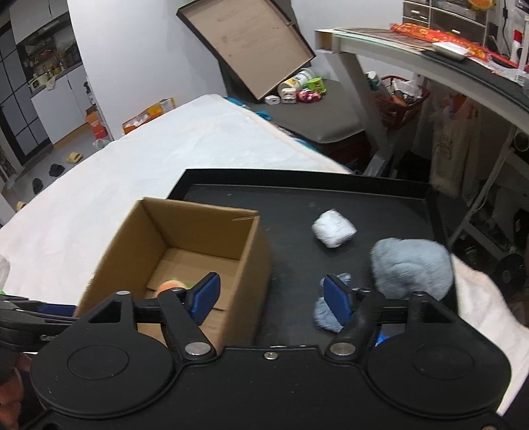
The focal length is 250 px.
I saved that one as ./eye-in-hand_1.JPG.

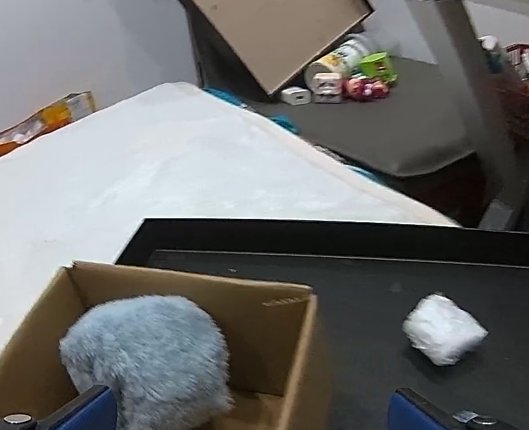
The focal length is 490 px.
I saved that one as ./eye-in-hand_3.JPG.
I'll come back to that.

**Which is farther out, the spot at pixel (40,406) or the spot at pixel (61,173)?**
That would be the spot at pixel (61,173).

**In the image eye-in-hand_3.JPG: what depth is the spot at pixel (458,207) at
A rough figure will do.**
It's 25 inches away.

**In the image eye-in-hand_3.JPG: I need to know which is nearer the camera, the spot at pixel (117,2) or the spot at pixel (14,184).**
That's the spot at pixel (14,184).

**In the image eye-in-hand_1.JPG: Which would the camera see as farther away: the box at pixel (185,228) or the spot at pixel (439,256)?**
I'd go with the box at pixel (185,228).

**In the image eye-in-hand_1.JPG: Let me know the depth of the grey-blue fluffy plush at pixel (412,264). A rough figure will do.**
Approximately 8 inches.

